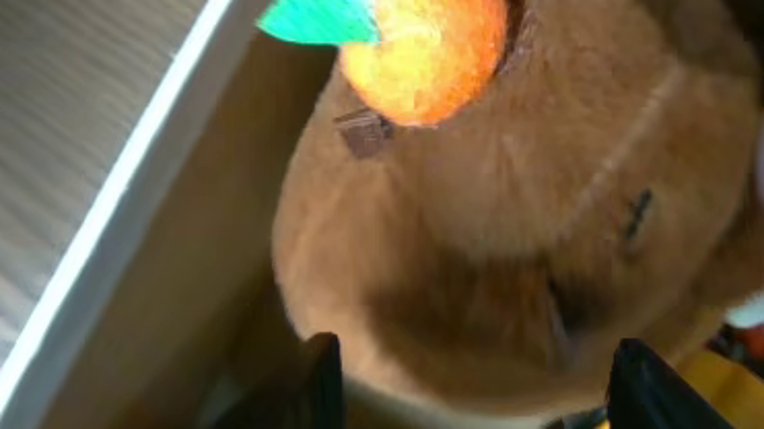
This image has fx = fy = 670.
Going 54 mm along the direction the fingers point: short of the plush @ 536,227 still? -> no
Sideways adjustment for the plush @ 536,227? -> Around 0.4 in right.
